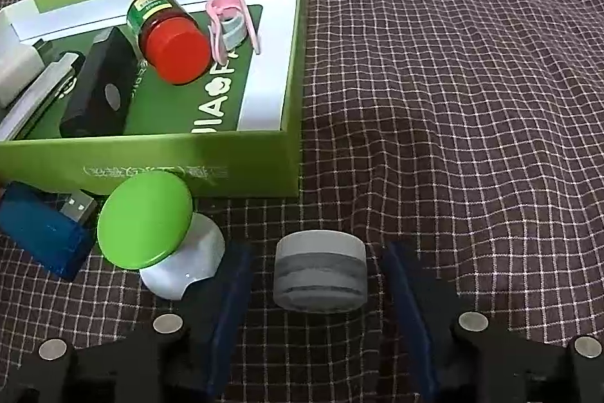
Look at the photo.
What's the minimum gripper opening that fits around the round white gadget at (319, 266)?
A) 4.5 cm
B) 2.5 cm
B) 2.5 cm
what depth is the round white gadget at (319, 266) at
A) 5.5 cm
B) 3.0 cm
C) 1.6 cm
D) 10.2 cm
D) 10.2 cm
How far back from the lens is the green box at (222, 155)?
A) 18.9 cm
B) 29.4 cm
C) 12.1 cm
C) 12.1 cm
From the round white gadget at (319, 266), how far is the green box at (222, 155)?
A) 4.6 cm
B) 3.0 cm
A) 4.6 cm
